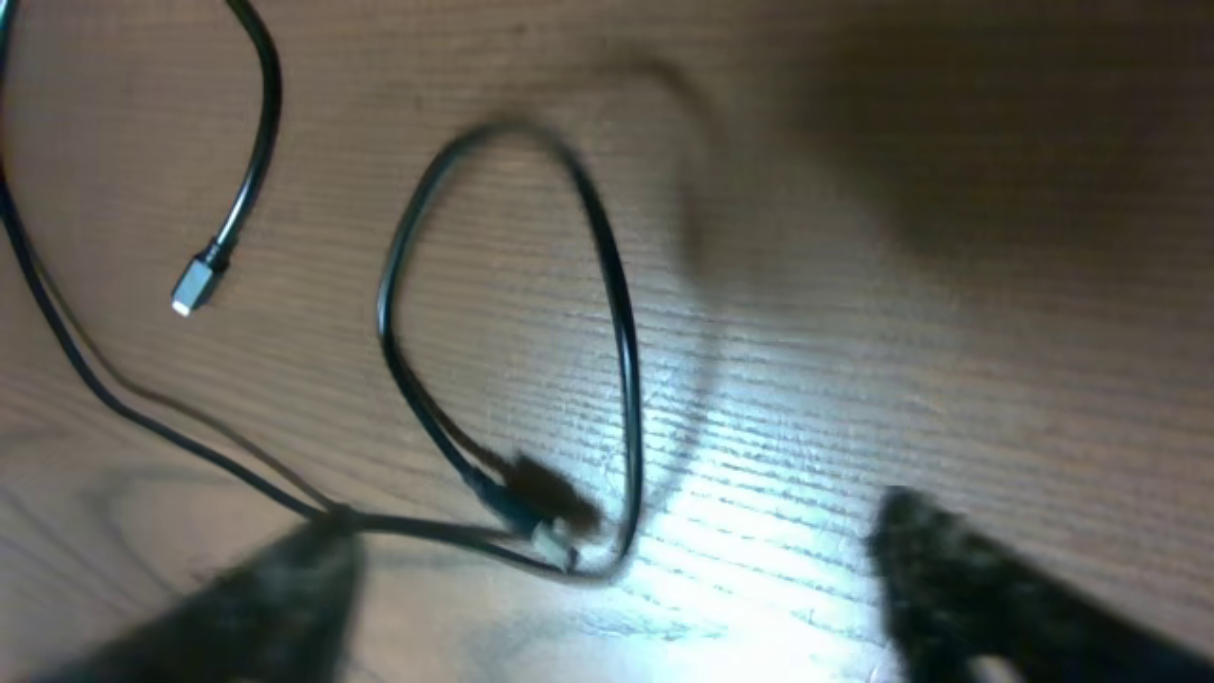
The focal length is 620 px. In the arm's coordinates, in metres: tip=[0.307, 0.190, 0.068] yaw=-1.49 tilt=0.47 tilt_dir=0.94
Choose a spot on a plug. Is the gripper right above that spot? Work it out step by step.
Plug: pixel (513, 507)
Going straight down, the gripper lands at: (705, 434)
Gap right in the image ≈ -0.061 m
Gap up in the image ≈ -0.029 m
Image right, in the arm's axes = (cos(yaw), sin(yaw)) = (cos(-1.49), sin(-1.49)) = (0.081, -0.997)
Image up, in the arm's axes = (-sin(yaw), cos(yaw)) = (0.997, 0.081)
Move = gap right × image right + gap up × image up = -0.061 × (0.081, -0.997) + (-0.029) × (0.997, 0.081) = (-0.034, 0.058) m
Goal = tip + move = (0.307, 0.190) + (-0.034, 0.058) = (0.273, 0.248) m
Distance to move = √((-0.034)² + 0.058²) = 0.067 m
Lined up (within 0.02 m)? 0.067 ≥ 0.02, so no
